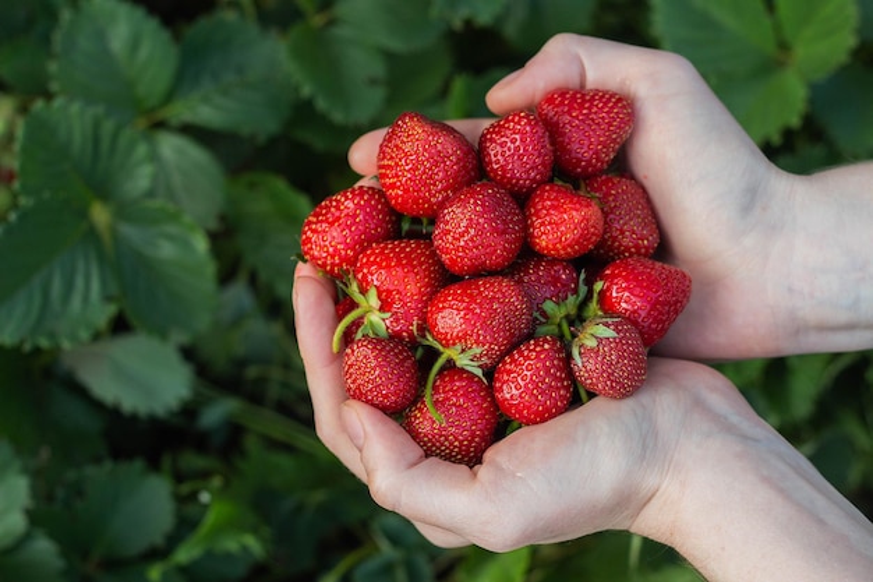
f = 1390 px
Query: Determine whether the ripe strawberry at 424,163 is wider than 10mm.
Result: yes
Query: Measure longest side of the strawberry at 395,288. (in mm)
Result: 43mm or so.
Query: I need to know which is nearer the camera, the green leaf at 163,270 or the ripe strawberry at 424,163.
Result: I'd say the ripe strawberry.
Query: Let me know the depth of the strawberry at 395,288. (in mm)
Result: Depth: 416mm.
